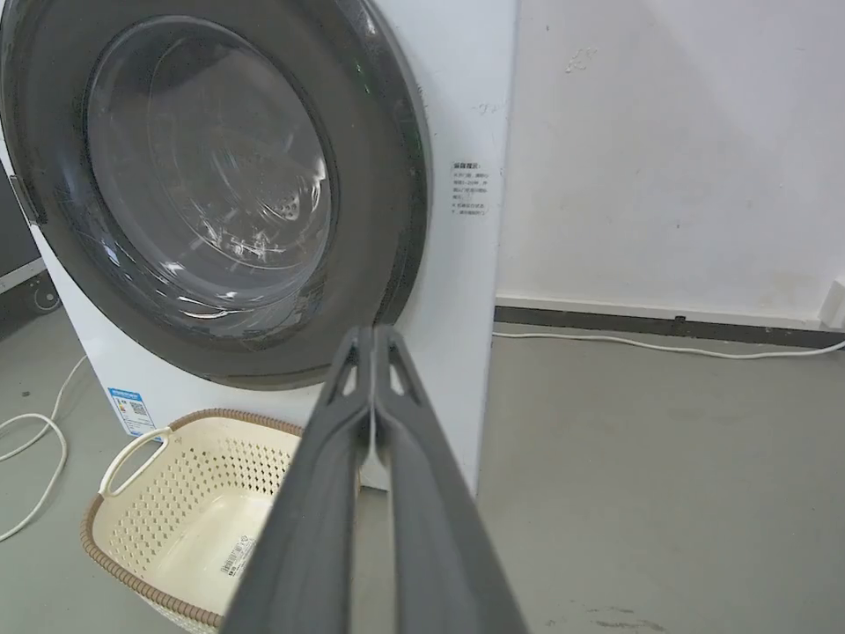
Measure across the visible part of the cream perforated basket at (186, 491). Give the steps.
True span ≈ 25.3 cm
Edge pixels: (141, 596), (222, 409)
Span in the image = sqrt((222 - 141)^2 + (596 - 409)^2) = 204 px
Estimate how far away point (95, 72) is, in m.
0.437
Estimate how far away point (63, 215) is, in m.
0.507
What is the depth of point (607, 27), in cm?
69.7
